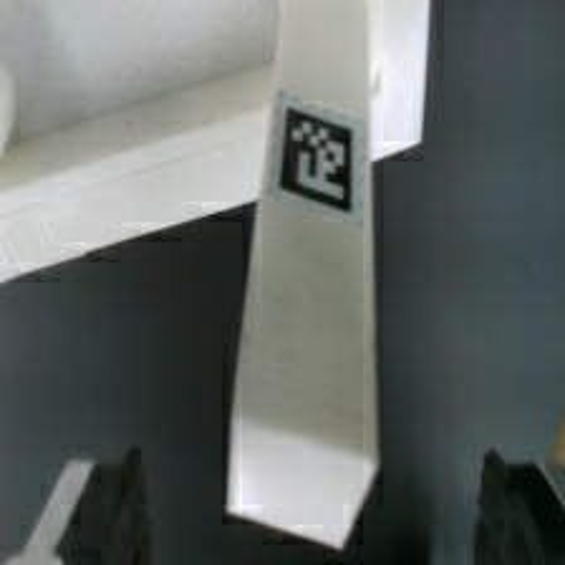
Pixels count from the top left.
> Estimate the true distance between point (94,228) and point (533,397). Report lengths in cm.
~34 cm
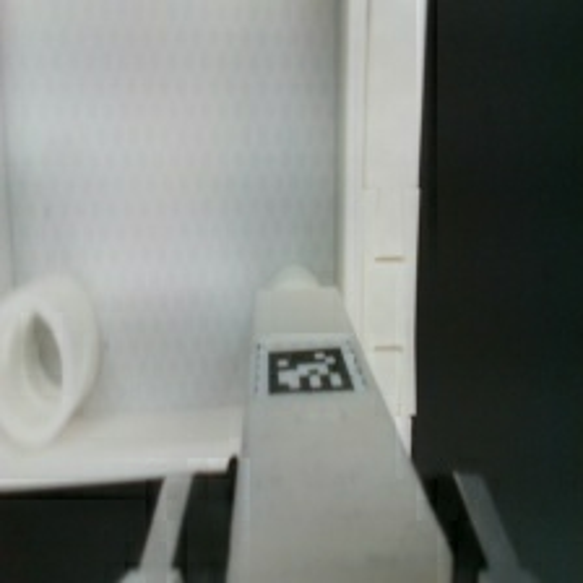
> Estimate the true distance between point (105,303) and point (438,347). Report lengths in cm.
~15 cm
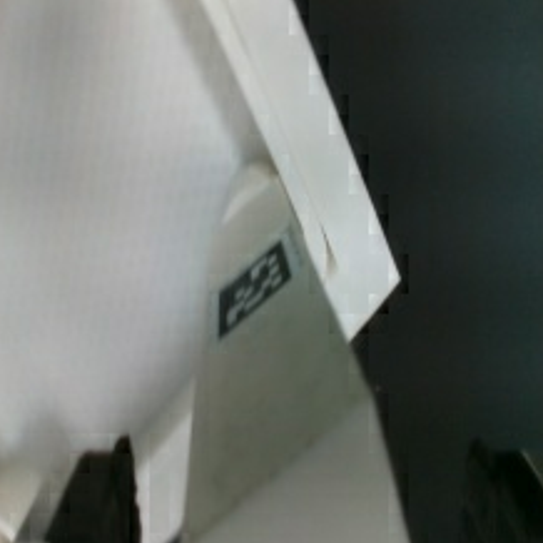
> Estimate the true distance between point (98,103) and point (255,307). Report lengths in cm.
~13 cm
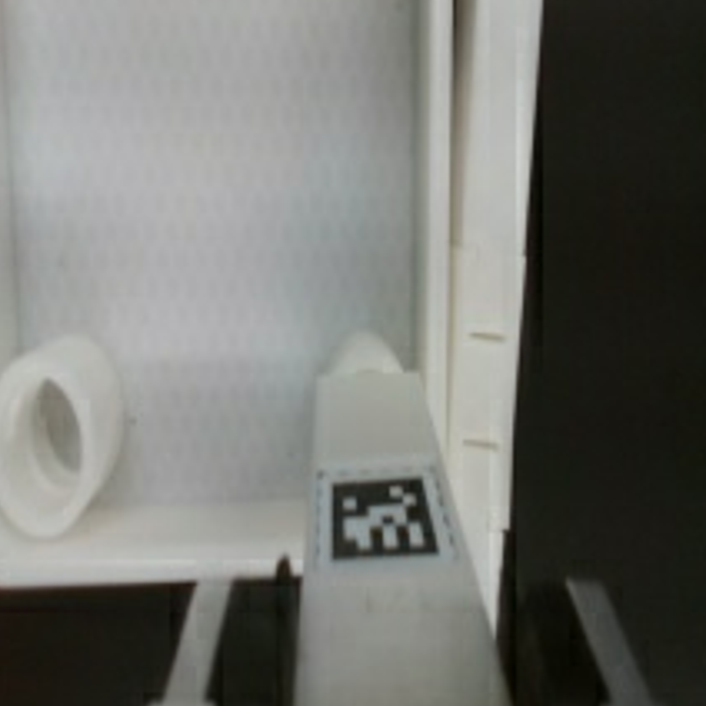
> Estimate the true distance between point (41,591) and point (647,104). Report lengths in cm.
~25 cm
